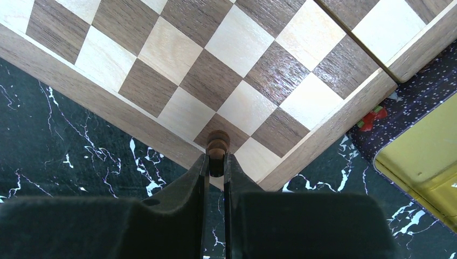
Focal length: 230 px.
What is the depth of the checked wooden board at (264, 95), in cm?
15.4
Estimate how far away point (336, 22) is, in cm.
13.1
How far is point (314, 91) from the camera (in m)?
0.151
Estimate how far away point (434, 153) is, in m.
0.195
